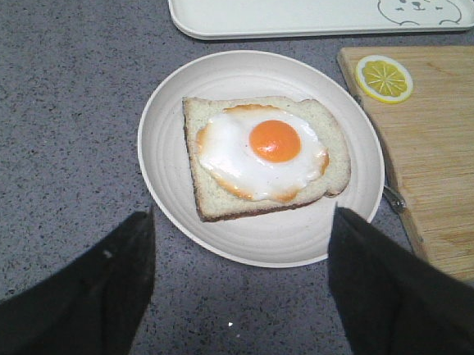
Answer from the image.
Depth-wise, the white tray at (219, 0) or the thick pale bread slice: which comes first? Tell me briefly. It's the thick pale bread slice.
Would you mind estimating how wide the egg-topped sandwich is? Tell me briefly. Around 134 mm, I'd say.
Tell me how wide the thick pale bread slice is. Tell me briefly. 135 mm wide.
